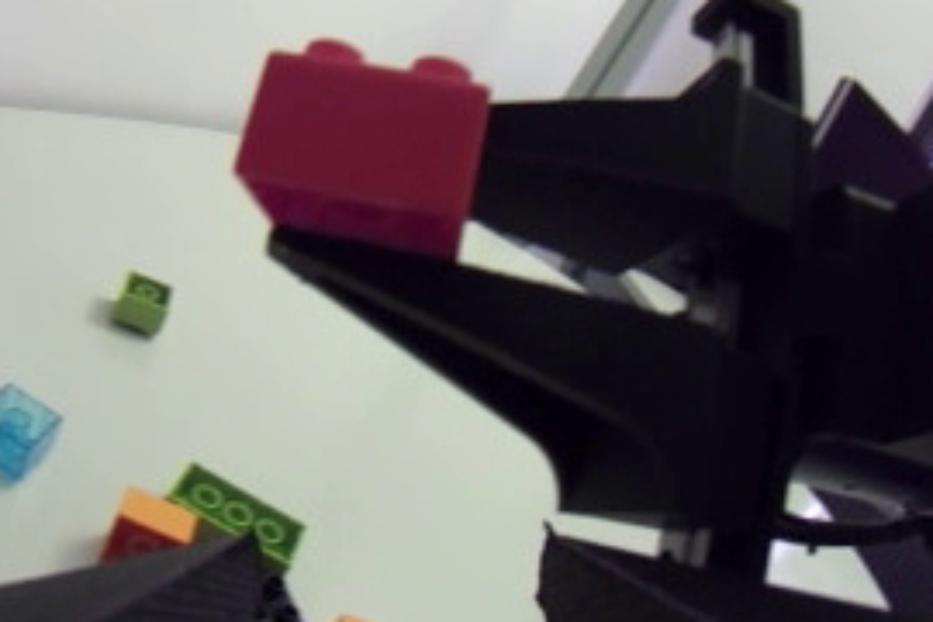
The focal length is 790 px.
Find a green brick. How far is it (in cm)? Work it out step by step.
Pixel: (205, 492)
Edge pixels: (179, 476), (294, 547)
Size in pixels = √((294 - 179)² + (547 - 476)²) = 135 px
Physical size ≈ 6.2 cm
Distance from the camera = focal length · physical size / size in pixels = 790 · 6.2 / 135 = 36.3 cm
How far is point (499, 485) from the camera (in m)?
0.528
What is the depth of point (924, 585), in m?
1.111
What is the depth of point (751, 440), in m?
0.123
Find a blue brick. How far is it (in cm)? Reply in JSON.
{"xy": [12, 426], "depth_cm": 31.1}
